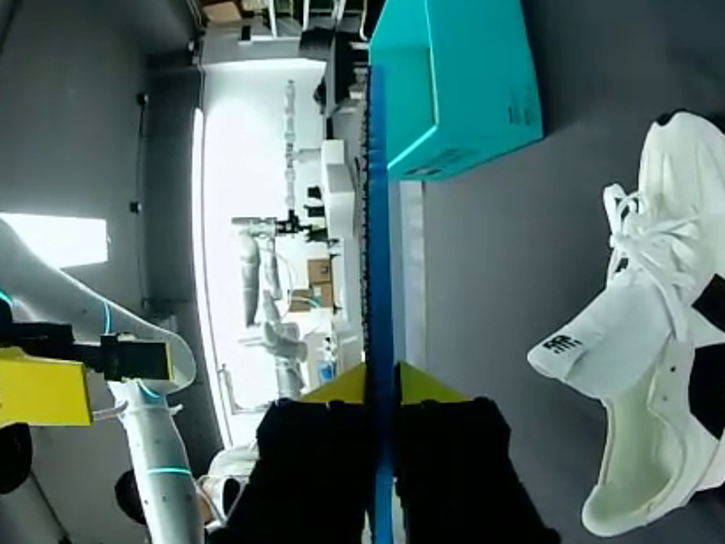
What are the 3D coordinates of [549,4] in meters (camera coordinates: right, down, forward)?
(0.215, -0.304, 0.305)

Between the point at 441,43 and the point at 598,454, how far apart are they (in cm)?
48.6

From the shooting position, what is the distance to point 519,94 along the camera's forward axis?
36.5cm

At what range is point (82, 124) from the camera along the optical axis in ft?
8.87

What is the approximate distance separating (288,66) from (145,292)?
3.54 metres

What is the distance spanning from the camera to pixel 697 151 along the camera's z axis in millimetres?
146

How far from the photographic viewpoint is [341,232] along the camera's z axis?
7.275 ft

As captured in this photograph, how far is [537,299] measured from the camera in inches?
16.99

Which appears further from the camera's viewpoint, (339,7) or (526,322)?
(339,7)

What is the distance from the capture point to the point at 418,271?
934mm

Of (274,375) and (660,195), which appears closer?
(660,195)

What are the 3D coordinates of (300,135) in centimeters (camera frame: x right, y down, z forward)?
(-77.4, -165.5, 427.7)

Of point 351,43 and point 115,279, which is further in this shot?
point 115,279

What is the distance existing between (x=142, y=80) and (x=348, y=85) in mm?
2907

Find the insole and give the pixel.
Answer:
[378,237]

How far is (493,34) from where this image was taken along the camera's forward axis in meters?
0.35

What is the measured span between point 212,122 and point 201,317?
2.53 metres

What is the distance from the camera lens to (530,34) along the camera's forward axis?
0.36 m
